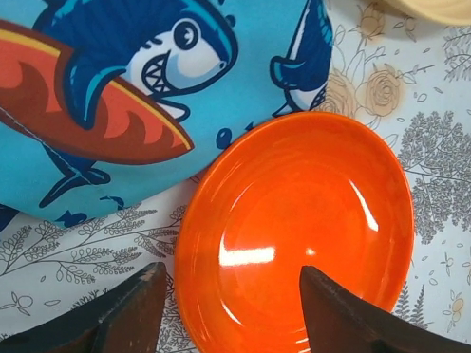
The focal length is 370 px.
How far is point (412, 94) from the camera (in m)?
0.230
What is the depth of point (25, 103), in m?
0.095
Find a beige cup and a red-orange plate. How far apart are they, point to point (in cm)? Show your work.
Beige cup: pixel (455, 13), depth ≈ 20.7 cm
Red-orange plate: pixel (310, 191), depth ≈ 20.7 cm
Offset across the image ≈ 13.0 cm
Depth offset = 20.7 - 20.7 = 0.0 cm
Total distance = √(offset across the image² + depth offset²) = √(13.0² + 0.0²) = 13.0 cm
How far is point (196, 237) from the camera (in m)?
0.174
